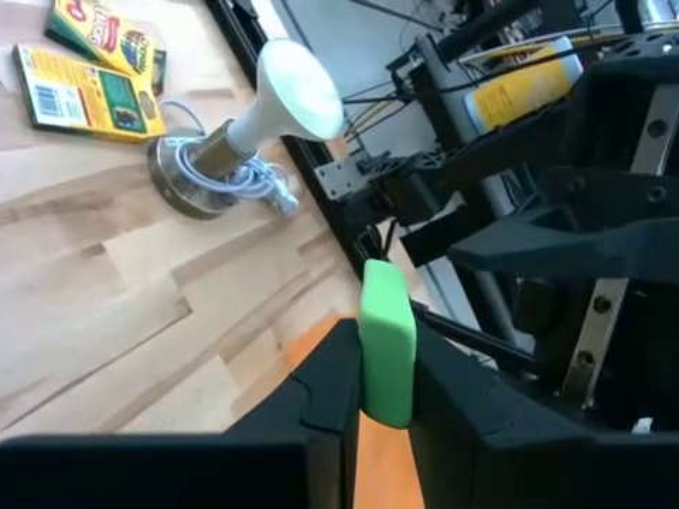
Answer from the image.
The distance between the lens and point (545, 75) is 83.5 centimetres.
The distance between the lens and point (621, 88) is 16.3 centimetres.
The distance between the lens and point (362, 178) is 71.8 centimetres.
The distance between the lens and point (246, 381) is 43.0 centimetres.
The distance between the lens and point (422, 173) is 55.9 centimetres.
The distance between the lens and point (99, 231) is 37.0 centimetres.
